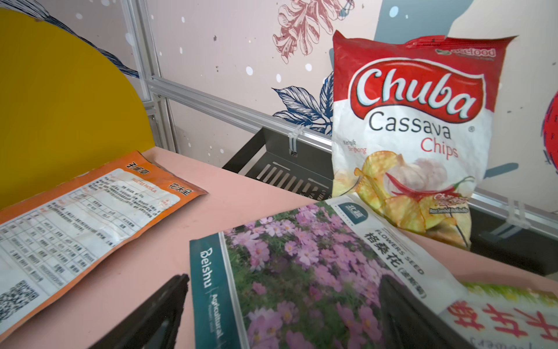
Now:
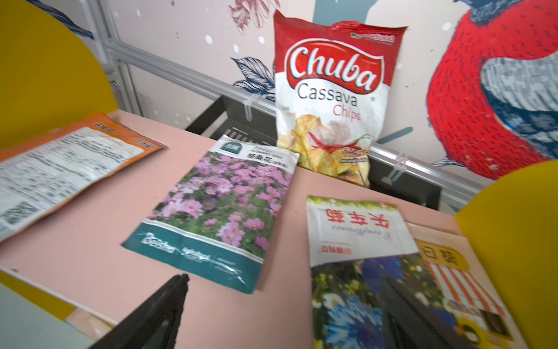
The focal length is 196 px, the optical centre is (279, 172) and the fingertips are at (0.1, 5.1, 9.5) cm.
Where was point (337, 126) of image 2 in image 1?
[429, 165]
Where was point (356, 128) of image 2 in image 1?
[454, 168]
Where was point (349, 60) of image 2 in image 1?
[438, 82]
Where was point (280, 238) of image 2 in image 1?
out of view
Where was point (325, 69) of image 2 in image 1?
[407, 94]
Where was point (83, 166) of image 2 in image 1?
[107, 223]
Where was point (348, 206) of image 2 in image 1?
[474, 293]
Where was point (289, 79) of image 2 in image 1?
[354, 107]
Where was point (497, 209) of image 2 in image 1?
out of view
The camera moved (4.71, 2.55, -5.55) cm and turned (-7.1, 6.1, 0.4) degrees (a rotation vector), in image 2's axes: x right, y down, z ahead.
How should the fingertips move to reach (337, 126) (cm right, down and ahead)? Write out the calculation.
Same point in image 1: (429, 165)
Lens distortion: small
Without the rotation = (429, 165) rotated by (7.1, -6.1, -0.4) degrees = (400, 141)
Parallax in x = 400 − 337 = 63 px
Pixels from centre = 400 − 279 = 121 px
Depth = (focal length × move right − pixels from centre × move ahead) / parallax = (196 × 4.71 − 121 × (-5.55)) / 63 = (923.16 − (-671.55)) / 63 = 1594.71 / 63 = 25.3 cm
Right of the camera ≈ 7.5 cm
Down from the camera ≈ -5.6 cm
Offset = (right, down, depth) − fingertips = (7.5, -5.6, 25.3) − (0.1, 5.1, 9.5) = (7.4, -10.7, 15.8) cm
Between the fingers? no
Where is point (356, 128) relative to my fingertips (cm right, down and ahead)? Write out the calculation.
Same point in image 1: (454, 168)
Lens distortion: small
Without the rotation = (454, 168) rotated by (7.1, -6.1, -0.4) degrees = (421, 144)
Parallax in x = 421 − 356 = 65 px
Pixels from centre = 421 − 279 = 142 px
Depth = (focal length × move right − pixels from centre × move ahead) / parallax = (196 × 4.71 − 142 × (-5.55)) / 65 = (923.16 − (-788.1)) / 65 = 1711.26 / 65 = 26.3 cm
Right of the camera ≈ 10.3 cm
Down from the camera ≈ -5.5 cm
Offset = (right, down, depth) − fingertips = (10.3, -5.5, 26.3) − (0.1, 5.1, 9.5) = (10.2, -10.6, 16.8) cm
Between the fingers? no
